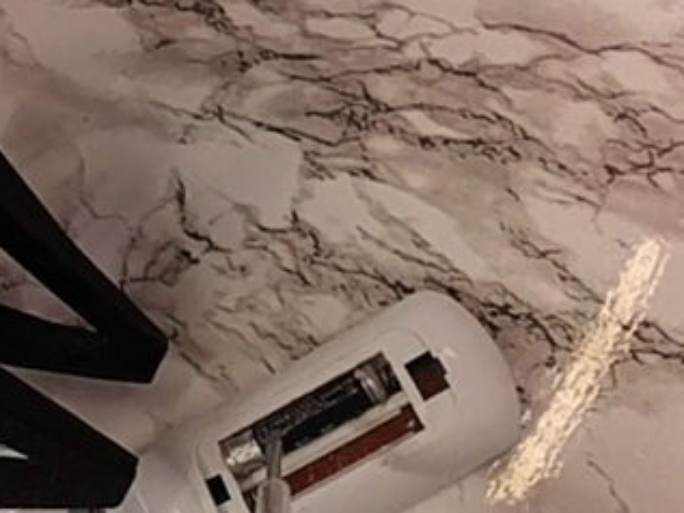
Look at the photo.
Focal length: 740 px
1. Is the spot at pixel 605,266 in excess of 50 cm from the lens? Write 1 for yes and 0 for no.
0
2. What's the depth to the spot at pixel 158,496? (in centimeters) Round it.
Around 17 cm.
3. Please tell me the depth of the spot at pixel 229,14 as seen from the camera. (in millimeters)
That's 249 mm.
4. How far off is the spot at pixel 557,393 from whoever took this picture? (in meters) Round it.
Somewhere near 0.18 m.
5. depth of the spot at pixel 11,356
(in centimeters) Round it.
18 cm or so.
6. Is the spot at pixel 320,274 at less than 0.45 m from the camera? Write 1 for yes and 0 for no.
1
